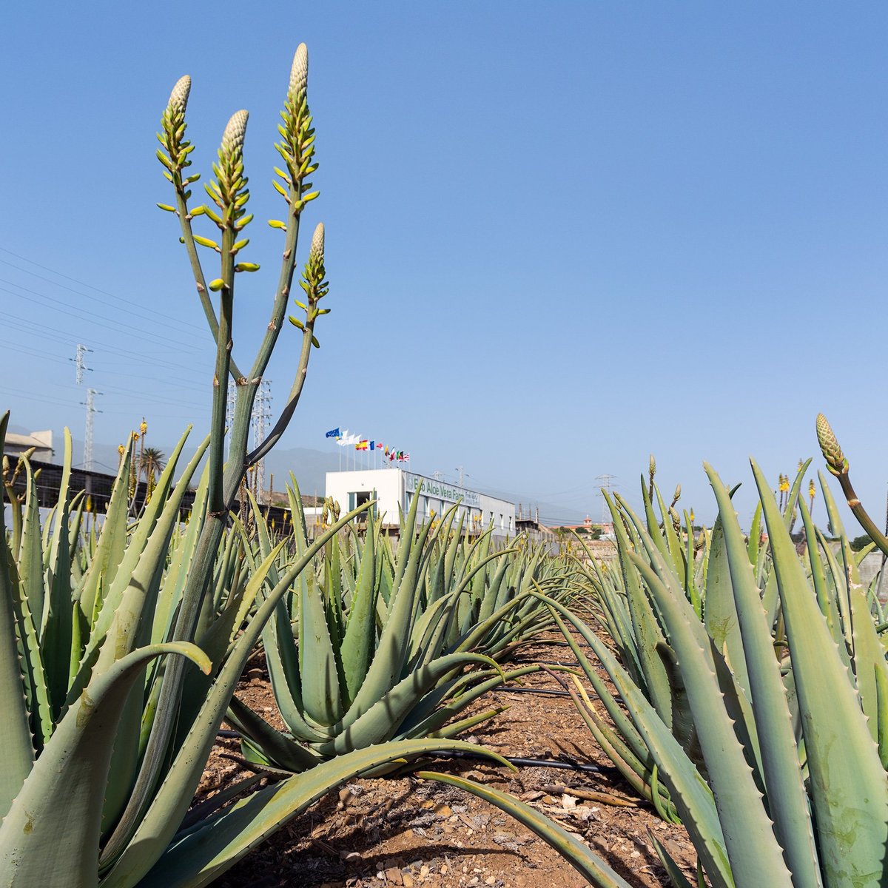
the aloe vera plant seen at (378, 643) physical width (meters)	0.78
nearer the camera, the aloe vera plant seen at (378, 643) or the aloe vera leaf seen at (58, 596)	aloe vera leaf
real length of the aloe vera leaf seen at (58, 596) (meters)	0.53
